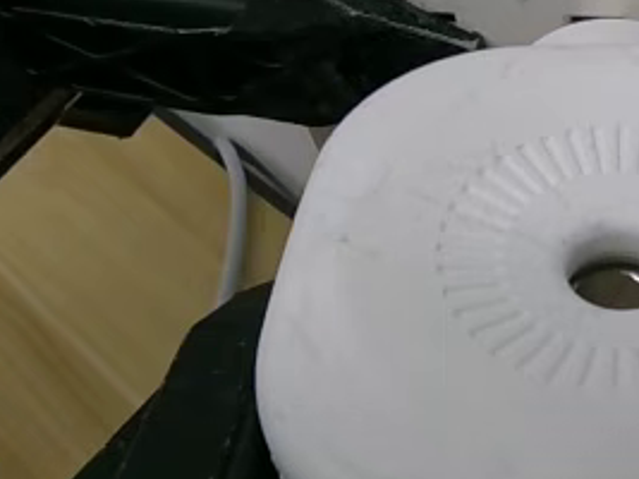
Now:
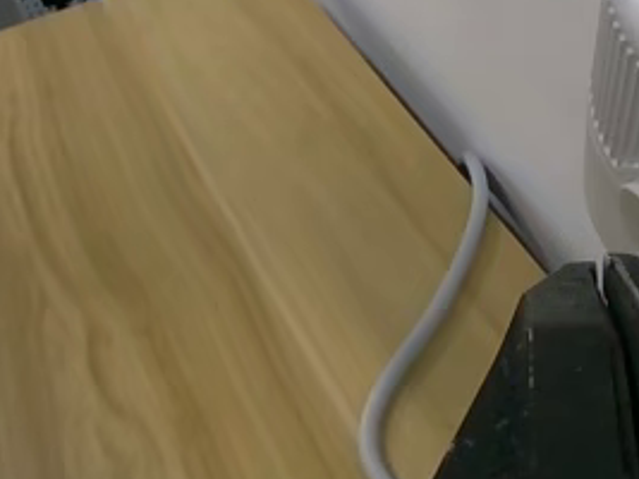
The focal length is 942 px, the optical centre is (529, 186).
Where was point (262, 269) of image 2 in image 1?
[43, 309]
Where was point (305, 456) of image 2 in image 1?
hidden
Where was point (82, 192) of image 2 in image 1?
out of view
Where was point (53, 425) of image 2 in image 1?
out of view
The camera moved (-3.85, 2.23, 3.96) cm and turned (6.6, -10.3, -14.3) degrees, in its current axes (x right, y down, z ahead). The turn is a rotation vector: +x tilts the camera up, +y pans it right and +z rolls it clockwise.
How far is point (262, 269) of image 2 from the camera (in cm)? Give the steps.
Match in image 1: (43, 309)
Lens distortion: too large to triangulate
Estimated depth ≈ 40.1 cm
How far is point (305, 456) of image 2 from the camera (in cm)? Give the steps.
Match in image 1: hidden, so can't triangulate
Estimated depth ≈ 33.6 cm
